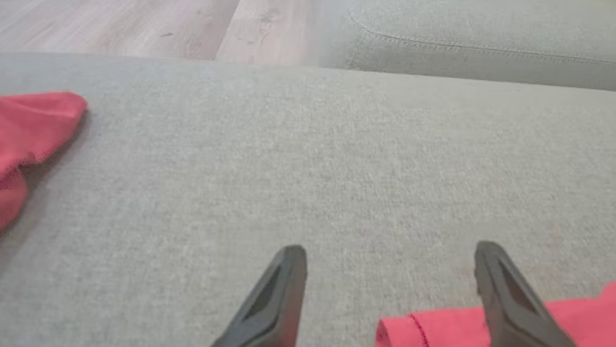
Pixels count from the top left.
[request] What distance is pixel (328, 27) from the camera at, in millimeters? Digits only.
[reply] 666
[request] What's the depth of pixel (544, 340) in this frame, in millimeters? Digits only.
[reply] 68
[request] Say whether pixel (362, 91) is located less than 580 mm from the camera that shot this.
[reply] Yes.
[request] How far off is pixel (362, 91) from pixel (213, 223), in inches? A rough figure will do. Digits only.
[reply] 7
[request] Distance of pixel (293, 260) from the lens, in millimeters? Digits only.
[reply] 99
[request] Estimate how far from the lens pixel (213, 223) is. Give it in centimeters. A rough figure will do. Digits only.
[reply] 21
